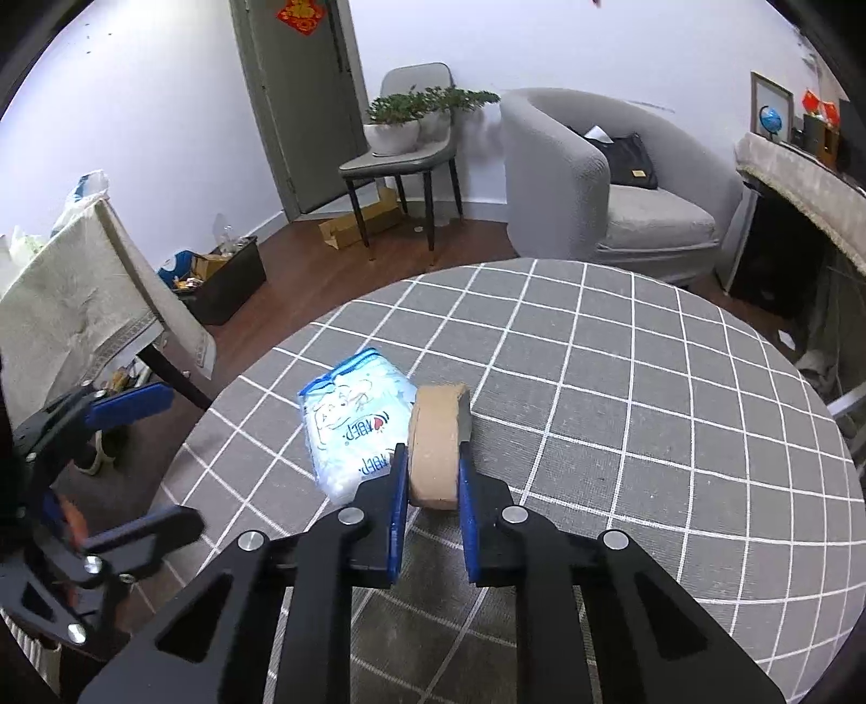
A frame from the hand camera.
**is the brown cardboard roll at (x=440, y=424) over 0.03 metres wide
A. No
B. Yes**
A. No

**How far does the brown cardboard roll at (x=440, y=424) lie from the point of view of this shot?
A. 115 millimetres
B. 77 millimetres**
A. 115 millimetres

